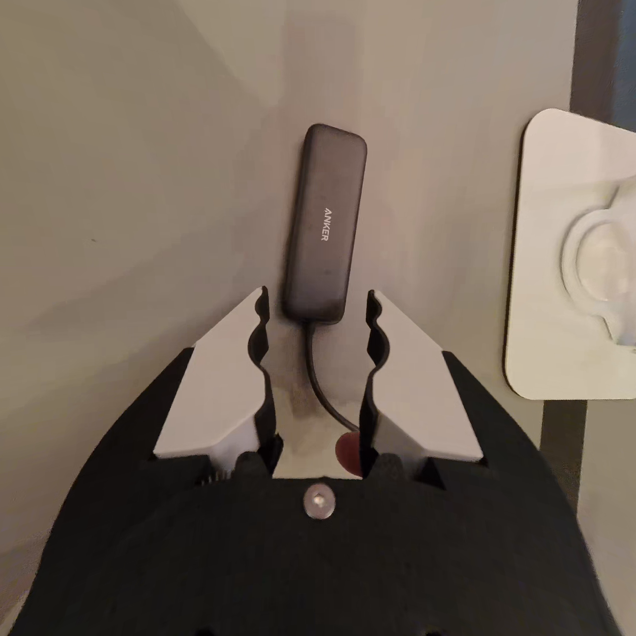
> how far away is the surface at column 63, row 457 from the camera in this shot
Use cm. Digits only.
14.6
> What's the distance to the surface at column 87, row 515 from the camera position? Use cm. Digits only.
5.1
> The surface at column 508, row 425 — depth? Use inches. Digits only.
2.7
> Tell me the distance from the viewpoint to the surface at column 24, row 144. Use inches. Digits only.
5.4
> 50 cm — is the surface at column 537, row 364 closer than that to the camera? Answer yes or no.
yes
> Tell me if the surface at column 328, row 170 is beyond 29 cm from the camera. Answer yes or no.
no
